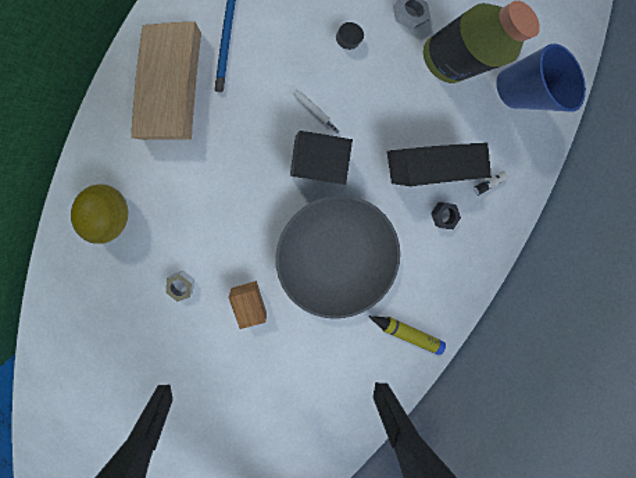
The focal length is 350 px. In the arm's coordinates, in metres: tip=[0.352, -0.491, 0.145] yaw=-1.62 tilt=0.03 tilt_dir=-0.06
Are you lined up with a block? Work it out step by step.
Block: at (247, 305)
Going straight down, the gripper lands at: (271, 274)
Error right in the image: about -0.022 m
Error up in the image: about -0.021 m
Image right, in the arm's axes = (cos(yaw), sin(yaw)) = (cos(-1.62), sin(-1.62)) = (-0.049, -0.999)
Image up, in the arm's axes = (-sin(yaw), cos(yaw)) = (0.999, -0.049)
Move = error right * image right + error up * image up = -0.022 * (-0.049, -0.999) + (-0.021) * (0.999, -0.049) = (-0.020, 0.023) m
Target = tip + move = (0.352, -0.491) + (-0.020, 0.023) = (0.332, -0.468) m
Length of the move = sqrt((-0.020)^2 + 0.023^2) = 0.030 m
Lined up (within 0.02 m)? 0.030 >= 0.02, so no
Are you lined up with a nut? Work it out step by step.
Nut: at (174, 291)
Going straight down, the gripper lands at: (271, 274)
Error right in the image: about -0.098 m
Error up in the image: about -0.015 m
Image right, in the arm's axes = (cos(yaw), sin(yaw)) = (cos(-1.62), sin(-1.62)) = (-0.049, -0.999)
Image up, in the arm's axes = (-sin(yaw), cos(yaw)) = (0.999, -0.049)
Move = error right * image right + error up * image up = -0.098 * (-0.049, -0.999) + (-0.015) * (0.999, -0.049) = (-0.010, 0.099) m
Target = tip + move = (0.352, -0.491) + (-0.010, 0.099) = (0.342, -0.392) m
Length of the move = sqrt((-0.010)^2 + 0.099^2) = 0.100 m
Lined up (within 0.02 m)? 0.100 >= 0.02, so no
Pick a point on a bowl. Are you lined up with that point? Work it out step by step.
Bowl: at (338, 256)
Going straight down, the gripper lands at: (271, 274)
Error right in the image: about 0.065 m
Error up in the image: about 0.019 m
Image right, in the arm's axes = (cos(yaw), sin(yaw)) = (cos(-1.62), sin(-1.62)) = (-0.049, -0.999)
Image up, in the arm's axes = (-sin(yaw), cos(yaw)) = (0.999, -0.049)
Move = error right * image right + error up * image up = 0.065 * (-0.049, -0.999) + 0.019 * (0.999, -0.049) = (0.016, -0.066) m
Target = tip + move = (0.352, -0.491) + (0.016, -0.066) = (0.368, -0.557) m
Length of the move = sqrt(0.016^2 + (-0.066)^2) = 0.068 m
Lined up (within 0.02 m)? 0.068 >= 0.02, so no
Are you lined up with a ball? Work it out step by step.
Ball: at (99, 214)
Going straight down, the gripper lands at: (271, 274)
Error right in the image: about -0.149 m
Error up in the image: about 0.072 m
Image right, in the arm's axes = (cos(yaw), sin(yaw)) = (cos(-1.62), sin(-1.62)) = (-0.049, -0.999)
Image up, in the arm's axes = (-sin(yaw), cos(yaw)) = (0.999, -0.049)
Move = error right * image right + error up * image up = -0.149 * (-0.049, -0.999) + 0.072 * (0.999, -0.049) = (0.079, 0.145) m
Target = tip + move = (0.352, -0.491) + (0.079, 0.145) = (0.431, -0.346) m
Length of the move = sqrt(0.079^2 + 0.145^2) = 0.165 m
Lined up (within 0.02 m)? 0.165 >= 0.02, so no
